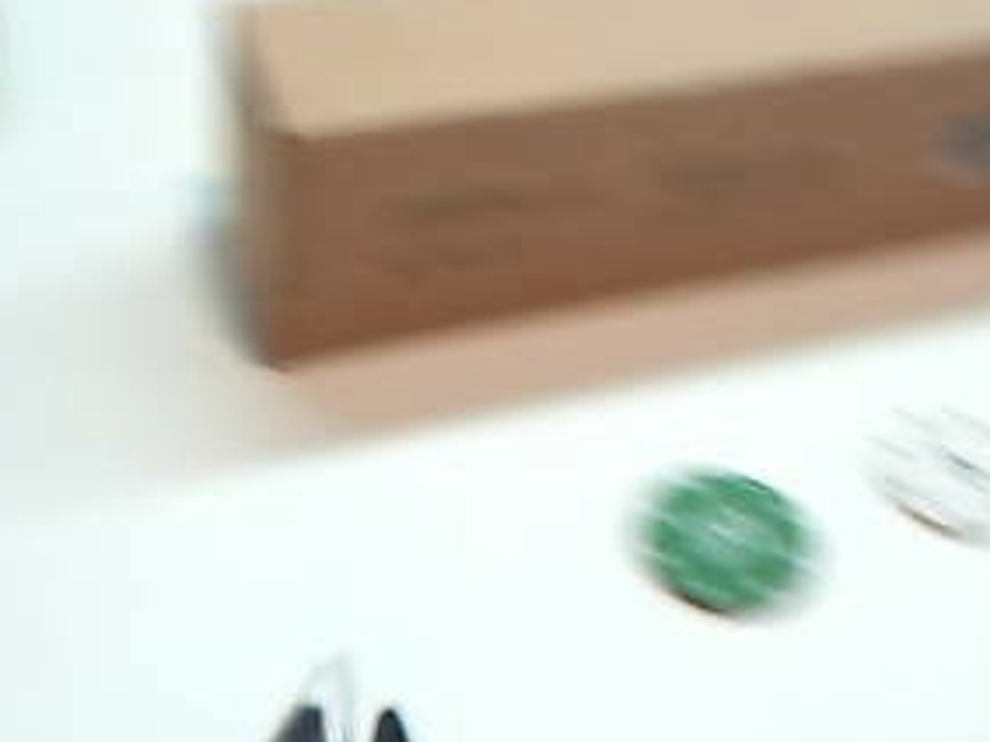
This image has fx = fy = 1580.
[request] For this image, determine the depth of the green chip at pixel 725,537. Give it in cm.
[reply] 34.5 centimeters
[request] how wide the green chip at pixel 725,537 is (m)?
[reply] 0.035 meters
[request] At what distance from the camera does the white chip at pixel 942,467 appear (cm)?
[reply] 36.8 centimeters
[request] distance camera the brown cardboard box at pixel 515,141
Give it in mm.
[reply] 364 millimeters
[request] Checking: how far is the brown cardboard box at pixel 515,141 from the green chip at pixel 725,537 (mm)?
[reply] 99 millimeters
